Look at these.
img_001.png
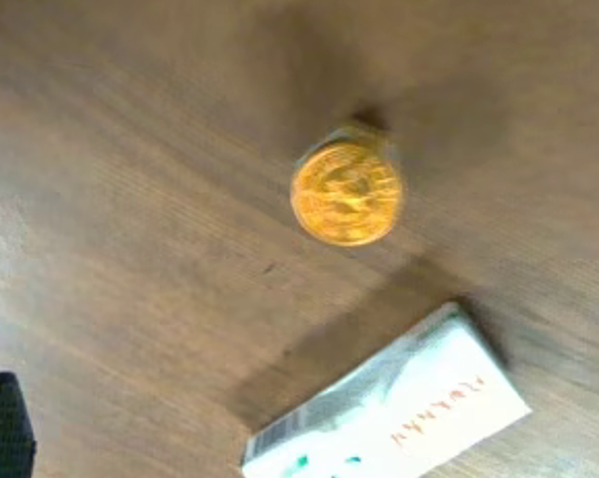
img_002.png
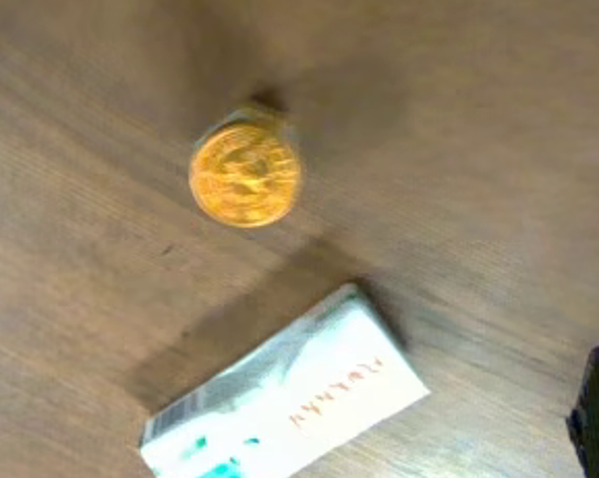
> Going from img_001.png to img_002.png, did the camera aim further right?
Yes.
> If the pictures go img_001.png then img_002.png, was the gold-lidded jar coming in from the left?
No.
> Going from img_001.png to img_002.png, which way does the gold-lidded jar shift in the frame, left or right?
Left.
